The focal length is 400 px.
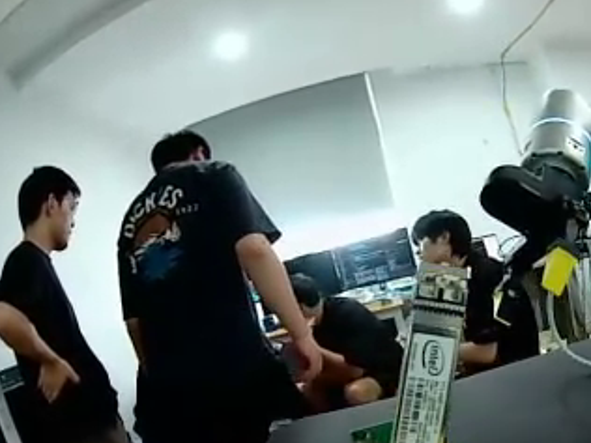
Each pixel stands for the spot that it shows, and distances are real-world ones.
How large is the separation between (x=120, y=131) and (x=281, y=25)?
1.616 m

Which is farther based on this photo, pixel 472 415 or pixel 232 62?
pixel 232 62

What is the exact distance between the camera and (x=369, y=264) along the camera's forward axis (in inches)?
113.61

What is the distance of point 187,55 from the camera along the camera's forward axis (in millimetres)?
2538

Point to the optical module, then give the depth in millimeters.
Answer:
[427,367], 100 millimeters

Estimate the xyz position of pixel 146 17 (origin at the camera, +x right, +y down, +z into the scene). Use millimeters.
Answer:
(-977, -1246, 2050)

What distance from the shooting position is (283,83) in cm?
315.4

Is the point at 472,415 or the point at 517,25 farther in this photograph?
the point at 517,25

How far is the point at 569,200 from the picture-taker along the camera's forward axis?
318 millimetres

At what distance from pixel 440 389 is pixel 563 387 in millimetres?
520

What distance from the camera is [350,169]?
3.089 meters

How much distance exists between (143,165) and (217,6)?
5.588 feet

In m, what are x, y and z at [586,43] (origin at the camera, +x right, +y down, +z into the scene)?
(2.314, -1.748, 2.522)

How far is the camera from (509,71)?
2903 mm

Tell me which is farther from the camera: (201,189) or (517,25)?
(517,25)

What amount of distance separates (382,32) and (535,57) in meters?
1.400

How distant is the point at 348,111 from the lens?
314.5cm

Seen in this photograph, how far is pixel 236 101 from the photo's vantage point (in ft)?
10.851
